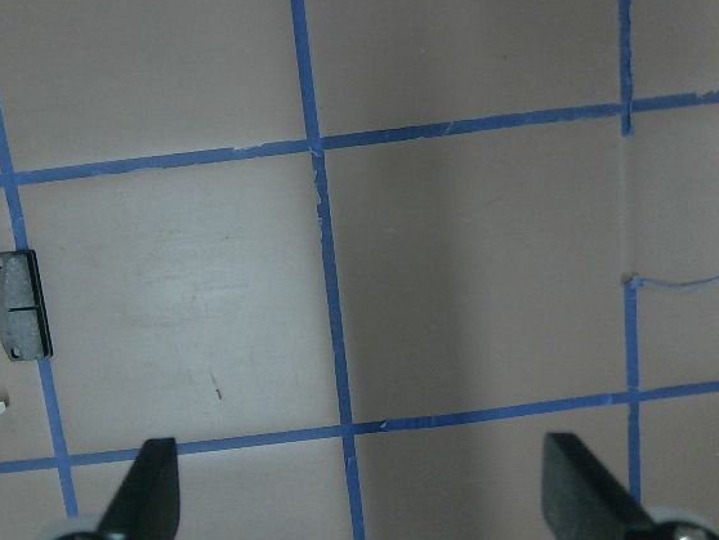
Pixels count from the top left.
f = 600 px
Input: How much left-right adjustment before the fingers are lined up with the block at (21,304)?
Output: Left 243 millimetres.
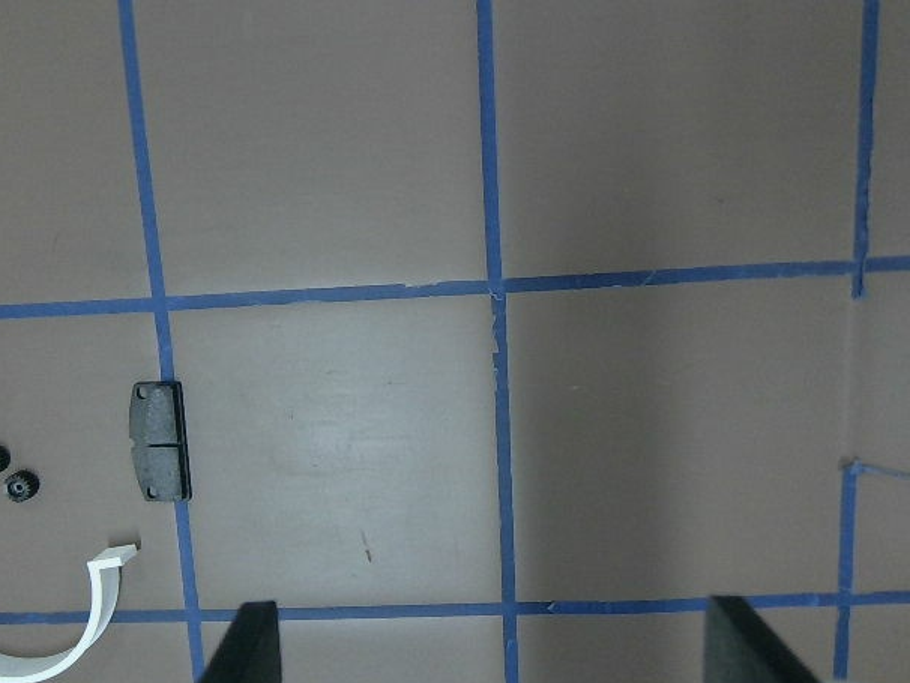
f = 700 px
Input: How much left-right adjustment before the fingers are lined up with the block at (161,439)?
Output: Left 212 millimetres.
